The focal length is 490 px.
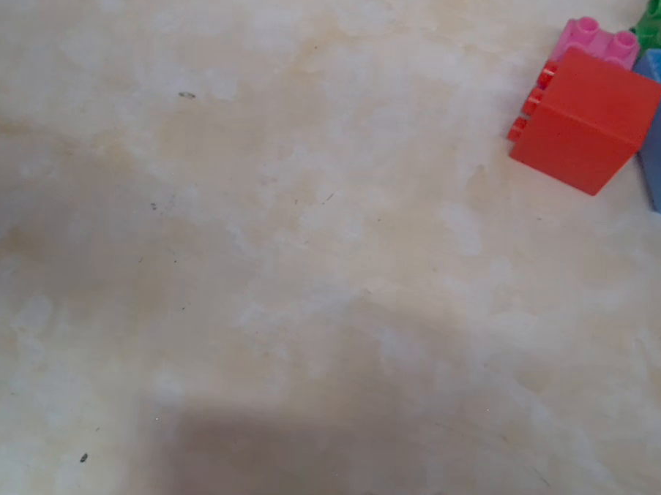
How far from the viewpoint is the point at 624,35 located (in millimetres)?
236

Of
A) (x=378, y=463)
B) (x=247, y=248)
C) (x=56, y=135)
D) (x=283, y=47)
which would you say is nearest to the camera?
(x=378, y=463)

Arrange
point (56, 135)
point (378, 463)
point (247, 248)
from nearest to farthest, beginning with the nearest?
point (378, 463) → point (247, 248) → point (56, 135)

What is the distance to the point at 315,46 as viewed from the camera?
0.258 metres

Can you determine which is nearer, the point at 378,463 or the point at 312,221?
the point at 378,463

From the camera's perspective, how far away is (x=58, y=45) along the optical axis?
0.252m

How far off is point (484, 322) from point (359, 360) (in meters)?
0.052

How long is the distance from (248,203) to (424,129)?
87 mm

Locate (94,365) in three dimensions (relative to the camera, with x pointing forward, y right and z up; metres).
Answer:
(0.181, -0.093, -0.043)

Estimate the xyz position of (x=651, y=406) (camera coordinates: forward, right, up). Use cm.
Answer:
(18.7, 11.6, -5.5)

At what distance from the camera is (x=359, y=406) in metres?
0.181

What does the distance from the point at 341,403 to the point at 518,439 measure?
6.4 cm

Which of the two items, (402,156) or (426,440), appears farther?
(402,156)

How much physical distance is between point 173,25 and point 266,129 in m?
0.080

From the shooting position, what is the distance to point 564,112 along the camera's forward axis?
0.675ft

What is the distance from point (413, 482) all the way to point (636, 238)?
13.4cm

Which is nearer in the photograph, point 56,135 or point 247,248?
point 247,248

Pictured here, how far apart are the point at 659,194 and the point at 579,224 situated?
1.26 inches

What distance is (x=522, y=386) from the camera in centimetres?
18.7

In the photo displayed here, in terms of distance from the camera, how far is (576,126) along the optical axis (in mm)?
207

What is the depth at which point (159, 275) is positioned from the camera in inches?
7.85

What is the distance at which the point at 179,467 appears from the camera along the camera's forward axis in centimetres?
16.7

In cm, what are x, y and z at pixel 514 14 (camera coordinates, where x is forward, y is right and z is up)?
(27.2, 9.1, 10.8)
